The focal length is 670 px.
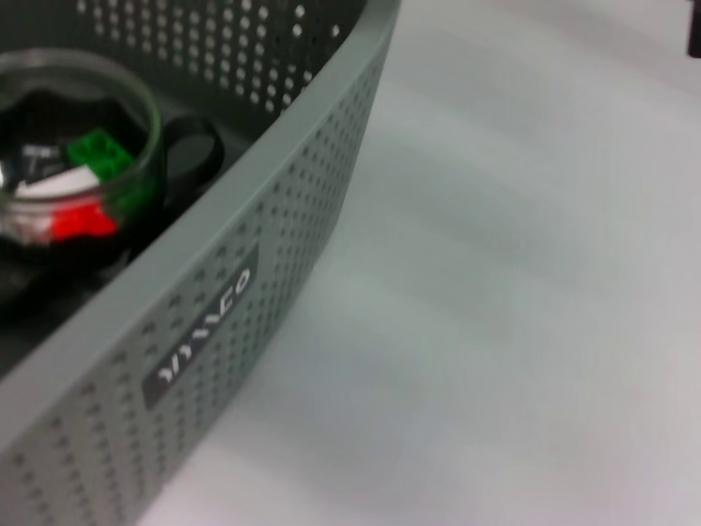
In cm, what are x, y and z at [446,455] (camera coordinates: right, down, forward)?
(4.5, 8.3, 29.7)

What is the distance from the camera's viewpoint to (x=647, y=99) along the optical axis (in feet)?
1.640

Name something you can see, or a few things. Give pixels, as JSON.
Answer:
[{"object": "glass cup", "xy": [77, 164]}]

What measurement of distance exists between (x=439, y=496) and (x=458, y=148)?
22.6cm

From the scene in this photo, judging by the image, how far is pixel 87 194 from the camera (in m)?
0.214

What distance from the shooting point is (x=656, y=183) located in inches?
17.39

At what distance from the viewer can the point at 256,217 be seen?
0.642 feet

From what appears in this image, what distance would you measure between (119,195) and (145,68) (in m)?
0.187

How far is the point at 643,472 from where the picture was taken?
31.2 cm

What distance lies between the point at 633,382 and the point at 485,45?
28.2 cm

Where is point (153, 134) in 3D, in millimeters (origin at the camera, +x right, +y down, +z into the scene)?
(-66, -46, 233)

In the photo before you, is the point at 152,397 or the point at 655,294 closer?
the point at 152,397

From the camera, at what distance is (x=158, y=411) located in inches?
7.85

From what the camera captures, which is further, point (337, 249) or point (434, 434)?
point (337, 249)

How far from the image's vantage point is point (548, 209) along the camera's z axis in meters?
0.407

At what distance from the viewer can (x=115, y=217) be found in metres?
0.228

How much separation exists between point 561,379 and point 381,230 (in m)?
0.122

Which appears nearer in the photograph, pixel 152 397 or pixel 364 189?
pixel 152 397
